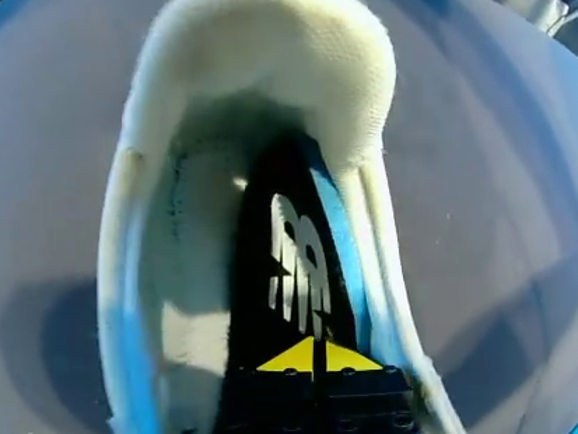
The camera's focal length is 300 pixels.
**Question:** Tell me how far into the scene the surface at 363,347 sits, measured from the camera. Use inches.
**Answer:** 3.9 in

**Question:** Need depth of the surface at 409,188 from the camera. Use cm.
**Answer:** 17.3 cm

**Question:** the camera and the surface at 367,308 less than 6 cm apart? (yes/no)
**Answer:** no

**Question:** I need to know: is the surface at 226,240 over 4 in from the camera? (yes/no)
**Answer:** yes

